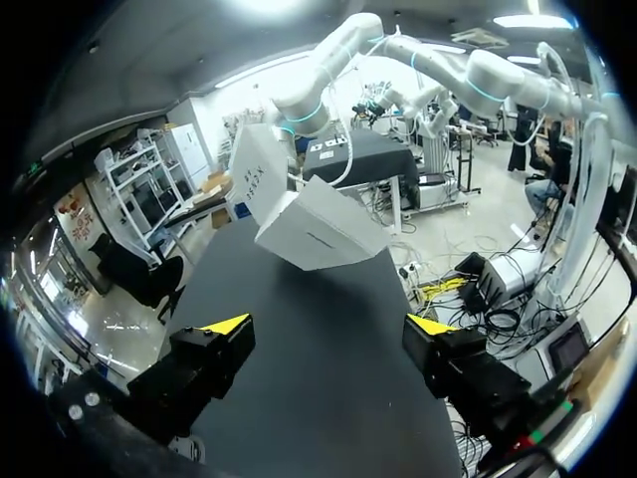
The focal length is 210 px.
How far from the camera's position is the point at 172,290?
1381mm

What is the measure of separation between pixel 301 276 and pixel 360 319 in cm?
20.7

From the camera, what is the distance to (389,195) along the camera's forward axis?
2.107 meters

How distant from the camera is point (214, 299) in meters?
0.558

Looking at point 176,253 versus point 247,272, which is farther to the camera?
point 176,253

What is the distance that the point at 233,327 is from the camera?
0.091 metres

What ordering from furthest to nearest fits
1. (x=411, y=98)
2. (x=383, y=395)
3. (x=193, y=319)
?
1. (x=411, y=98)
2. (x=193, y=319)
3. (x=383, y=395)

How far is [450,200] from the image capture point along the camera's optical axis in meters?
1.714

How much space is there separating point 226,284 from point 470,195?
7.887 feet

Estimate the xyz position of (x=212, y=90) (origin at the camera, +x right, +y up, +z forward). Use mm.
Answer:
(-2660, 3603, 3262)

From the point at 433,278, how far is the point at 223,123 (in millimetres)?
5097

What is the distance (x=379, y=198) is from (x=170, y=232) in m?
2.110

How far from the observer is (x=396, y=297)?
41.9cm

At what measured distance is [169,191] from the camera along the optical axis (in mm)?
2656

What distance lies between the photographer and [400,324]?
0.369m

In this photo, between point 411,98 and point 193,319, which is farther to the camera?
point 411,98

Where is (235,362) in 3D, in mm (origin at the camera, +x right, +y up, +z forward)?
(-46, -58, 85)

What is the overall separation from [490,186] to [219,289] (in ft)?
9.447

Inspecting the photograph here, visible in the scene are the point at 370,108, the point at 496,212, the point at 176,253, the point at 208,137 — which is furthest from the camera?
the point at 208,137

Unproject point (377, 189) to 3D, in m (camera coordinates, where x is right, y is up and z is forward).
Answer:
(0.563, 0.639, 2.264)

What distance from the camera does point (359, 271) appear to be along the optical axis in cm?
50.4

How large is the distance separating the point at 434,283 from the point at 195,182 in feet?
13.133

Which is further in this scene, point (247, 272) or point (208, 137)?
point (208, 137)
